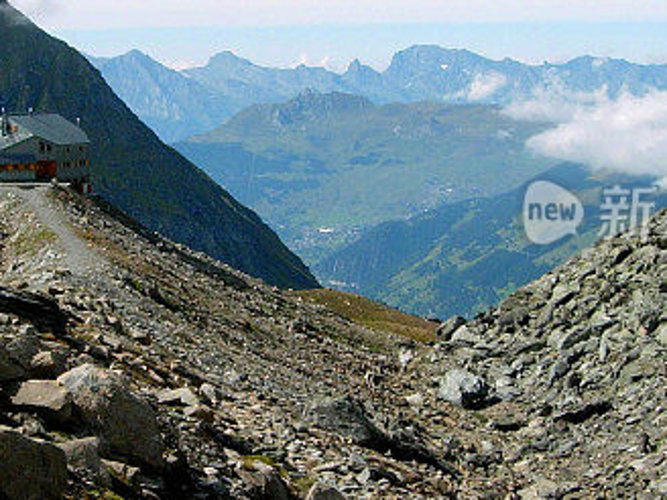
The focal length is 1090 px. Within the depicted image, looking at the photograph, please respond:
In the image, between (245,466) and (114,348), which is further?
(114,348)

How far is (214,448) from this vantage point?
26.5m

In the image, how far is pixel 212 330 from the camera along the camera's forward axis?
48.9 metres

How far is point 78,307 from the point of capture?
39.5 metres

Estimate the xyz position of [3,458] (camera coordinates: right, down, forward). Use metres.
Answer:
(-5.14, 3.27, 16.60)

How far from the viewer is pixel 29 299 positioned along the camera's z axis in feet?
112

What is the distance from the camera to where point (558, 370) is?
1938 inches

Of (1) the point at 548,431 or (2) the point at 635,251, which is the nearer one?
(1) the point at 548,431

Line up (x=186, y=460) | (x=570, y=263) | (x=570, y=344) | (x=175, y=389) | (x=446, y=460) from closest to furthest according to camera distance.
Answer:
1. (x=186, y=460)
2. (x=175, y=389)
3. (x=446, y=460)
4. (x=570, y=344)
5. (x=570, y=263)

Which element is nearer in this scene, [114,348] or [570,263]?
[114,348]

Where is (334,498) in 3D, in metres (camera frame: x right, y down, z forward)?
(-0.04, 5.28, 23.65)

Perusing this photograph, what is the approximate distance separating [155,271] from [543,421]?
2314 centimetres

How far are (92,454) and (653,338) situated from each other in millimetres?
31556

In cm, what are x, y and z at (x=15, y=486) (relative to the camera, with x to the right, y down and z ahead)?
(-494, 370, 1658)

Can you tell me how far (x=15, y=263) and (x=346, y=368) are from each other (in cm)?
1817

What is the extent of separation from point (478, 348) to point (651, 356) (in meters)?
13.2

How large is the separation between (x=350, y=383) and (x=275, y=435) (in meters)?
20.2

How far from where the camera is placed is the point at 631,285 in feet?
170

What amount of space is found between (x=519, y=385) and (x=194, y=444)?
89.5ft

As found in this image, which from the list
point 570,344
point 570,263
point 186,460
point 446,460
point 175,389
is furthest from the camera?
point 570,263

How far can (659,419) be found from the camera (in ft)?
132

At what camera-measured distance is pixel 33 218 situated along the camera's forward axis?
224ft

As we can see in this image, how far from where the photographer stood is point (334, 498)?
931 inches
